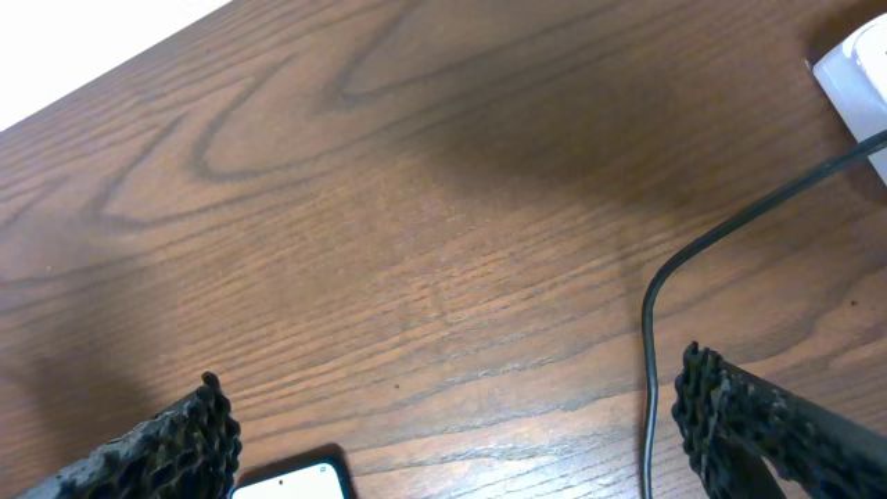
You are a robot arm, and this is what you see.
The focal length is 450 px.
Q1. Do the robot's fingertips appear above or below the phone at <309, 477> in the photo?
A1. above

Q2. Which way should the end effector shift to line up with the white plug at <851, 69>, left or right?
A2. right

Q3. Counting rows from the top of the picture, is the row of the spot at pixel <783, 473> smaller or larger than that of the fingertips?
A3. larger

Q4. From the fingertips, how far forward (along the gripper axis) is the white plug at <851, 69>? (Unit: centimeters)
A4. 15.0

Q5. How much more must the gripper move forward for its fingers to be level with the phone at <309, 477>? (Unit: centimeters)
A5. 10.5

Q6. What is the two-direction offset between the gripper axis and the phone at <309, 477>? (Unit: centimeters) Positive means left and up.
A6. (7.4, -15.4)

